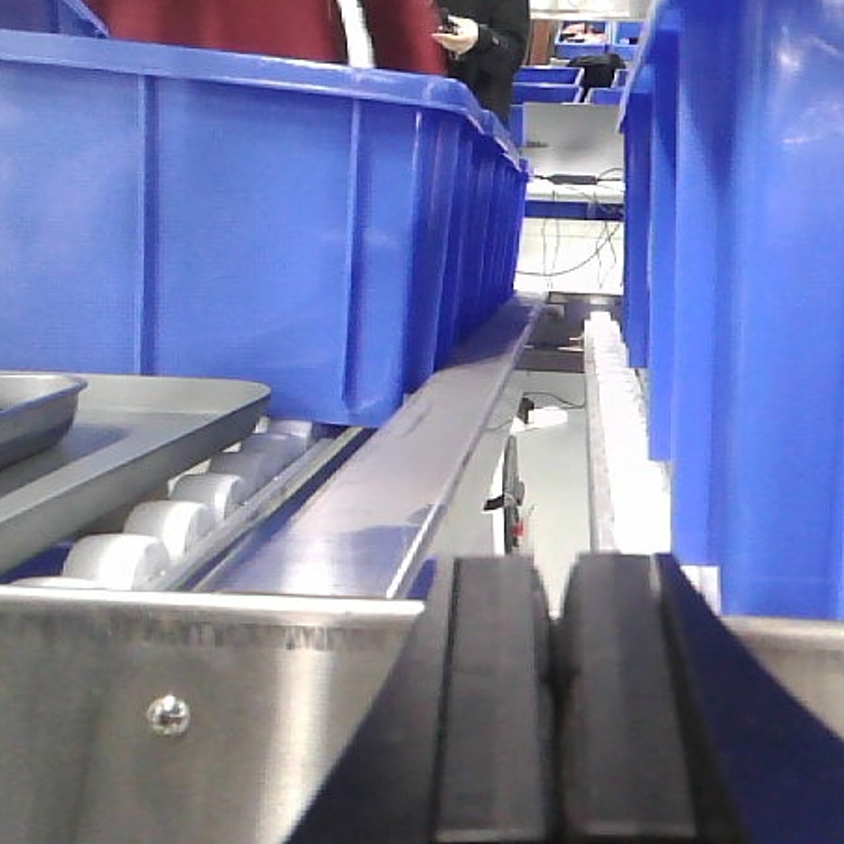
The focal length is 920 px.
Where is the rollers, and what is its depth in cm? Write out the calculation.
Location: (165, 518)
Edges: (150, 502), (192, 544)
Apparent span = √((192 − 150)² + (544 − 502)²) = 59 px
Actual span ≈ 2.2 cm
Distance = focal length × actual span / apparent span = 920 × 2.2 / 59 = 34.3 cm
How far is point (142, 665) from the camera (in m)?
0.166
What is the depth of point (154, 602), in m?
0.174
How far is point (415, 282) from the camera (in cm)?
46.4
